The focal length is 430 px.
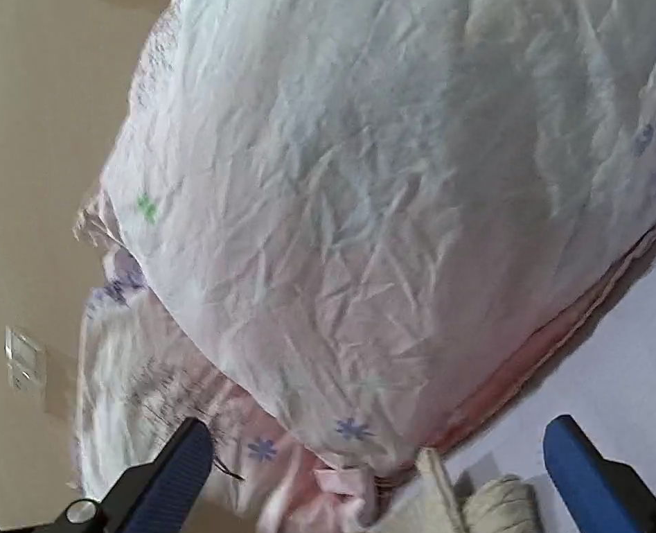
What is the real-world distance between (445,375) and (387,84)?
14.6cm

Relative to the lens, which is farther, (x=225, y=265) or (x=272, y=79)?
(x=225, y=265)

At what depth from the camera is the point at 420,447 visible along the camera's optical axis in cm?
24.4

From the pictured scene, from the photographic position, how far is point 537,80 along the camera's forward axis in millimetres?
137

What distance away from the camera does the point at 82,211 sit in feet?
1.330

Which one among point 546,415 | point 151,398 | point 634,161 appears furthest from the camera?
point 151,398

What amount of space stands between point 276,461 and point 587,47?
342mm

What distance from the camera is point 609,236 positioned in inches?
6.44

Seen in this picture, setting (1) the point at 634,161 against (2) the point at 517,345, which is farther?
(2) the point at 517,345

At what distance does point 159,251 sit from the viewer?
0.874 feet

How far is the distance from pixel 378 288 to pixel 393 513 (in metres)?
0.167

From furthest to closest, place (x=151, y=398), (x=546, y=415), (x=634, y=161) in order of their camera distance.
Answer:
(x=151, y=398) > (x=546, y=415) > (x=634, y=161)

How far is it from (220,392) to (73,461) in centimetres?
57.8

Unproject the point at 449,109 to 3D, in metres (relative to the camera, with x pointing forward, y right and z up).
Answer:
(0.148, 0.044, 0.059)

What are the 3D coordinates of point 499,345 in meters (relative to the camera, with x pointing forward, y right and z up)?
(0.200, 0.086, -0.039)

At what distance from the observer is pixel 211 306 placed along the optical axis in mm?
251

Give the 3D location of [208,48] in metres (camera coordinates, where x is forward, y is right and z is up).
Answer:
(0.196, -0.064, 0.114)

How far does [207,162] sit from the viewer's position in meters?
0.212

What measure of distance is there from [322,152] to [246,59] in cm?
6.1

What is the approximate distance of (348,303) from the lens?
0.200 meters

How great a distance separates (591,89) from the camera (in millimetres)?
136

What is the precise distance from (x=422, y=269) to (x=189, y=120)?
0.145 meters

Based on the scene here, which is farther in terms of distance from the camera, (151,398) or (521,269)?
(151,398)
